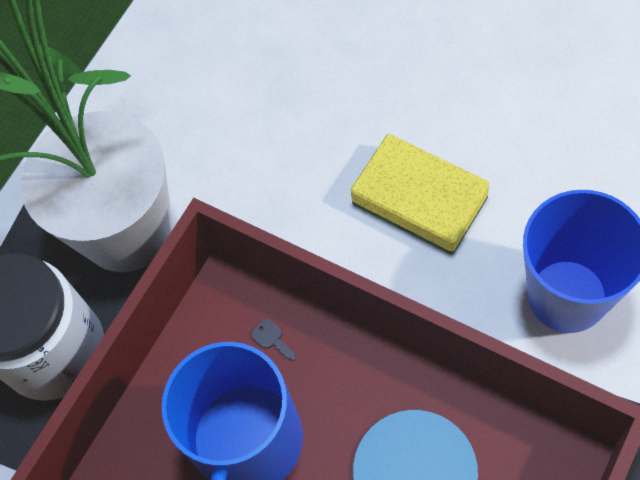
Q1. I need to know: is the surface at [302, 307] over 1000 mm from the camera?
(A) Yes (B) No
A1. B

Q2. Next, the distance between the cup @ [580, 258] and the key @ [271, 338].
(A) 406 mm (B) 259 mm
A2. B

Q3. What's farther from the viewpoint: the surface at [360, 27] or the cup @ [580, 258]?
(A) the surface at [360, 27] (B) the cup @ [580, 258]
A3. A

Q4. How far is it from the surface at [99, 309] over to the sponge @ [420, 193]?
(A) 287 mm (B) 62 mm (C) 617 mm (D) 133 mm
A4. A

